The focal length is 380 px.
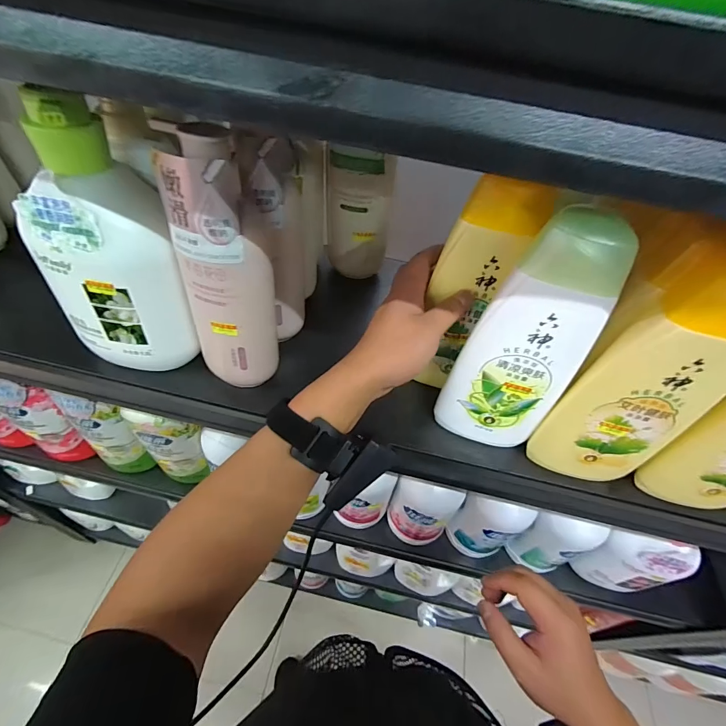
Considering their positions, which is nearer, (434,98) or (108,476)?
(434,98)

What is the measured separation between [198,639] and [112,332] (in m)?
0.25

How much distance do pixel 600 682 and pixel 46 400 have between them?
0.70 meters

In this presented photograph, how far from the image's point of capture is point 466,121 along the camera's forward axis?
0.491ft

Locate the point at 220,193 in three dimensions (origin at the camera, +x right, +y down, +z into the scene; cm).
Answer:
(-8.9, -10.5, 23.6)

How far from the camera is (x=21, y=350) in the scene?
0.49 metres

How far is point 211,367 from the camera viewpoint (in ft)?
1.18

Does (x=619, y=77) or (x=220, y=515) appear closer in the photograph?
(x=619, y=77)

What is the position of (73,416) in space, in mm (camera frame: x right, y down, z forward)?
(-394, 72, 517)

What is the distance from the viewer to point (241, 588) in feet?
0.94

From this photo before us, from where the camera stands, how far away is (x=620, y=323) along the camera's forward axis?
0.882 ft

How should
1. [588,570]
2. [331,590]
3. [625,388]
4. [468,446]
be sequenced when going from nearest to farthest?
[625,388]
[468,446]
[588,570]
[331,590]

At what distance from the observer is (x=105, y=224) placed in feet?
0.87

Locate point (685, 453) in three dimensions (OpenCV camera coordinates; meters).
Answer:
(0.258, 0.073, 0.304)

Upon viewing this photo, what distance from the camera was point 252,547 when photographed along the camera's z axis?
28.0 cm

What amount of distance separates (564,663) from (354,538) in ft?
1.19

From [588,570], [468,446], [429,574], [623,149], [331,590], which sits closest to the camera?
[623,149]

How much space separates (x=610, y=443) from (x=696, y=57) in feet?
0.85

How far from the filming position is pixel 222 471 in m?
0.28

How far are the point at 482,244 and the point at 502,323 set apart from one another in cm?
6.3

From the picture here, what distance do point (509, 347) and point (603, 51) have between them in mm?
181

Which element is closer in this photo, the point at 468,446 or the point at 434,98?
the point at 434,98

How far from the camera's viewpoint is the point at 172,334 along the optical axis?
0.35 metres
